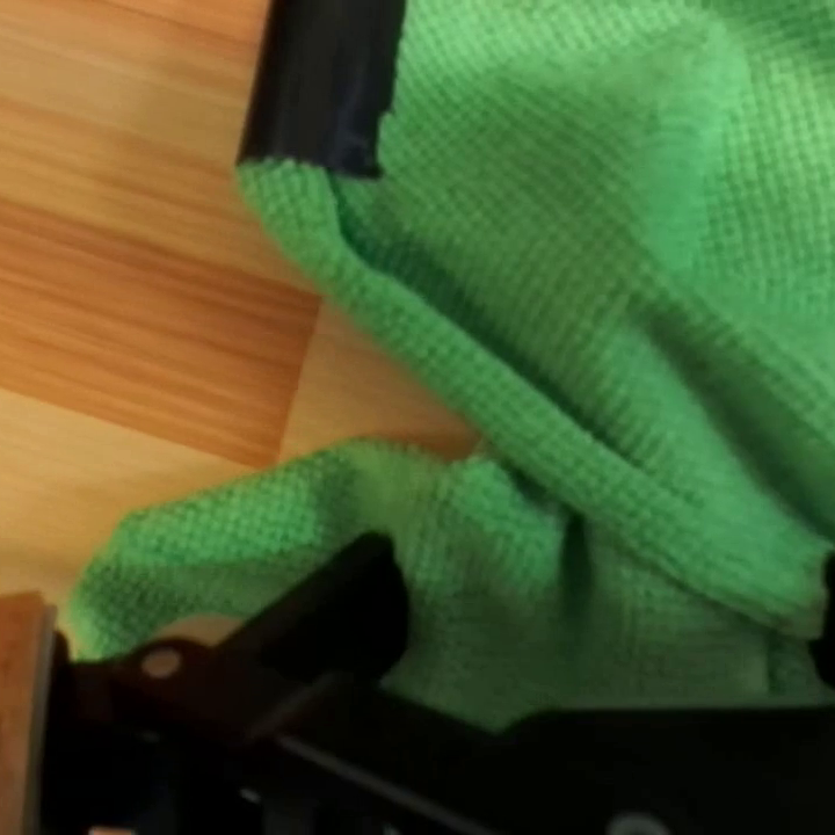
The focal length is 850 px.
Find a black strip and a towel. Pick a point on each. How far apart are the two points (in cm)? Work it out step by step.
Black strip: at (325, 71), depth ≈ 13.4 cm
Towel: at (717, 241), depth ≈ 13.1 cm
Difference in the image plane ≈ 6.7 cm
Depth difference = 13.4 - 13.1 = 0.3 cm
Total distance = sqrt(difference in the image plane^2 + depth difference^2) = sqrt(6.7^2 + 0.3^2) = 6.7 cm
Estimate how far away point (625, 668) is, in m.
0.09
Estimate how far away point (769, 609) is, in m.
0.10
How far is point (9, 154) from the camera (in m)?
0.16
